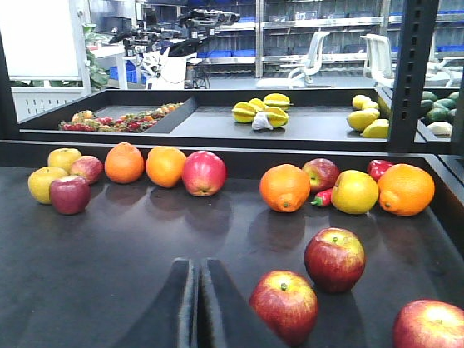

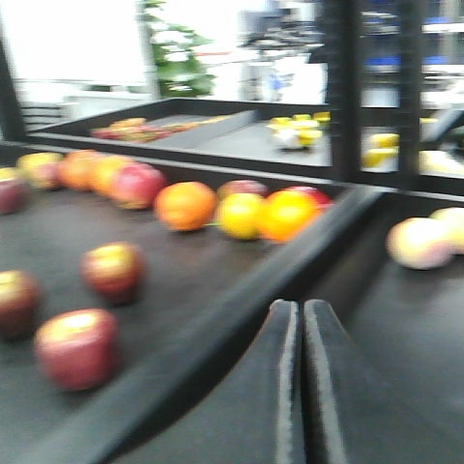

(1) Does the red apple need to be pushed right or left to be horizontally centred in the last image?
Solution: right
